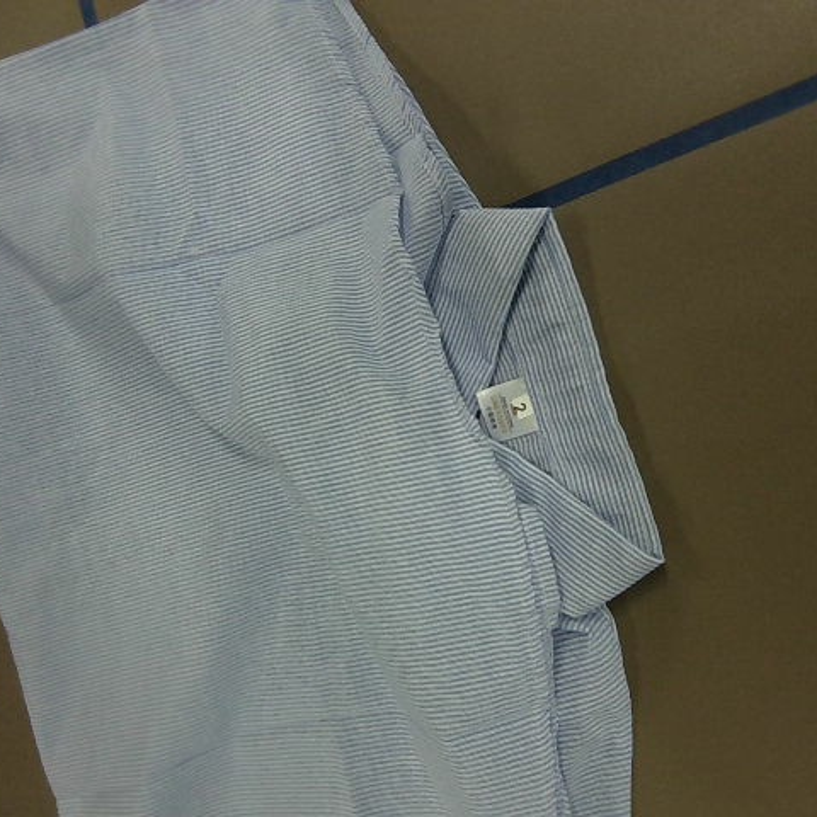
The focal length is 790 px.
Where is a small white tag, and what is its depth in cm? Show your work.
Position in the image: (508, 412)
Endpoints: (500, 385), (514, 436)
Apparent size = √((514 − 500)² + (436 − 385)²) = 53 px
Actual size ≈ 2.5 cm
Depth = focal length × actual size ÷ apparent size = 790 × 2.5 ÷ 53 = 37.3 cm
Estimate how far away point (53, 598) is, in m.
0.460
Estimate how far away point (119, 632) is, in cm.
43.6
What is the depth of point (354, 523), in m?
0.363
